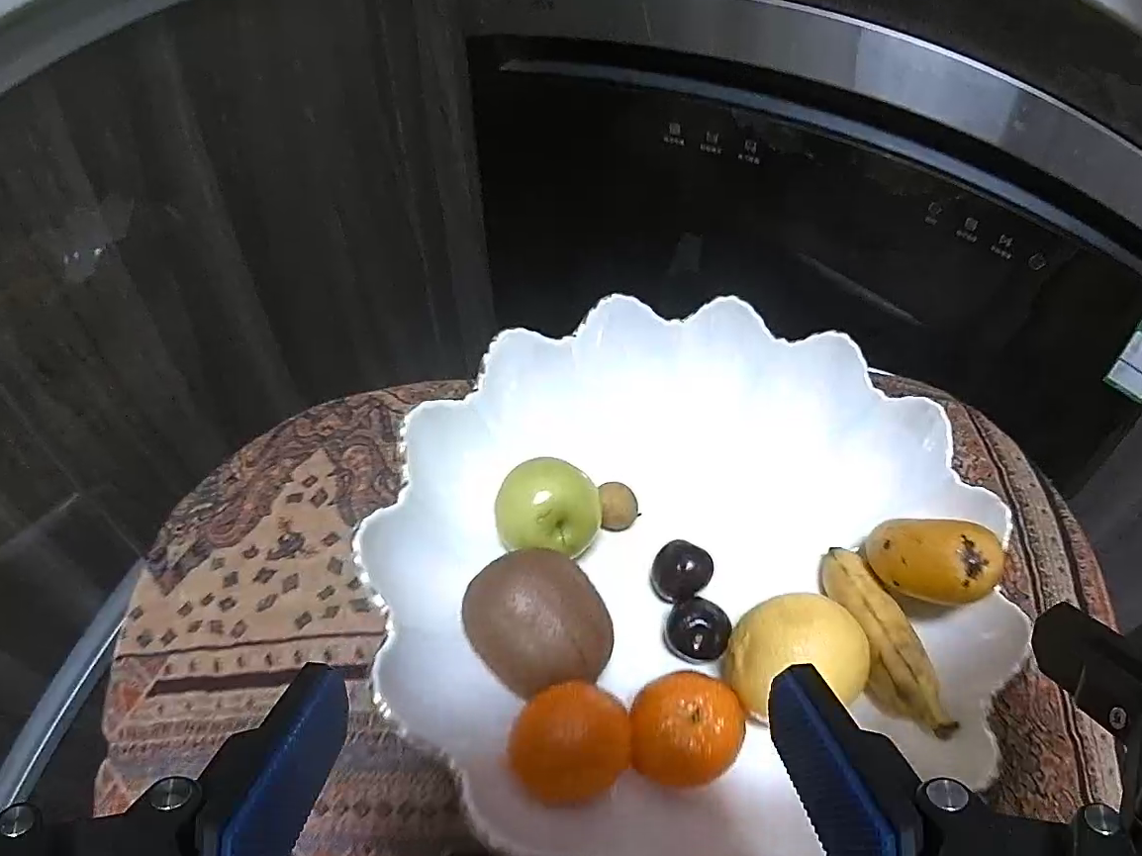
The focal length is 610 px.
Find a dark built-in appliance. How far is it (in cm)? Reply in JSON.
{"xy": [813, 211], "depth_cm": 36.3}
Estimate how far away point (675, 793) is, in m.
0.23
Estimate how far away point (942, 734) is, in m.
0.20
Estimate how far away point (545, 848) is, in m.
0.17
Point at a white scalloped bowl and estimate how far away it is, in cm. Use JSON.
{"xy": [664, 329], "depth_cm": 30.4}
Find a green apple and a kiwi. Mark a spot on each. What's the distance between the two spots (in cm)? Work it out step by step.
Green apple: at (548, 506), depth ~ 25.8 cm
Kiwi: at (535, 620), depth ~ 22.2 cm
Difference across the image ~ 4.3 cm
Depth difference = 25.8 - 22.2 = 3.6 cm
Total distance = sqrt(difference across the image**2 + depth difference**2) = sqrt(4.3**2 + 3.6**2) = 5.6 cm
